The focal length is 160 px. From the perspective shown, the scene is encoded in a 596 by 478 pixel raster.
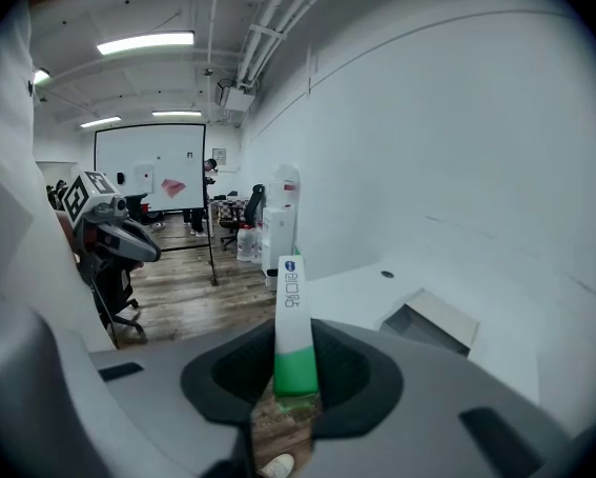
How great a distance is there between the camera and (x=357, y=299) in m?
0.52

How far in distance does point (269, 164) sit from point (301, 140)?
3.069 feet

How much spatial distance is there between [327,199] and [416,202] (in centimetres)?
67.8

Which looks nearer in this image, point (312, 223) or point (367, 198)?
point (367, 198)

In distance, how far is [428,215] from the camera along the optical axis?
1.967 ft

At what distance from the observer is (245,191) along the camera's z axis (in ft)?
12.66

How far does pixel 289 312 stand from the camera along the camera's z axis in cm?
9.9

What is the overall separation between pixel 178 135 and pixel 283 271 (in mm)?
1857

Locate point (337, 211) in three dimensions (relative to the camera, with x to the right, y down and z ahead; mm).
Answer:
(290, -203, 1129)

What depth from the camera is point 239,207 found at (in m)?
2.57

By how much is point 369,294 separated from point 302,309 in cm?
54.5

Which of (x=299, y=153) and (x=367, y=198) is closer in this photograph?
(x=367, y=198)

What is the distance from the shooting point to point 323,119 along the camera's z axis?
3.769 feet

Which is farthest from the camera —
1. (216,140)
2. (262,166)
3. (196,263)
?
(216,140)

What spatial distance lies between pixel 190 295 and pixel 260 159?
8.030 ft

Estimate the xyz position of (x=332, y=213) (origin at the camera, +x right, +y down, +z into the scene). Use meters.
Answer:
(0.262, -0.195, 1.178)

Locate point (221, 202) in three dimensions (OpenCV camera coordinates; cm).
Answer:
(-141.9, -67.8, 273.0)

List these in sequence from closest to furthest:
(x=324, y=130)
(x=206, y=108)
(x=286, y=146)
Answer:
(x=324, y=130), (x=286, y=146), (x=206, y=108)

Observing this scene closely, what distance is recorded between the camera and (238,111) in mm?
3314

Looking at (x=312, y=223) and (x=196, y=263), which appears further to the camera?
(x=196, y=263)

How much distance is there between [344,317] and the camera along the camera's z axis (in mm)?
435

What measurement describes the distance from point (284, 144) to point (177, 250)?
1.80 m

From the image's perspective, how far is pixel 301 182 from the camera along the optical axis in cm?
154.1
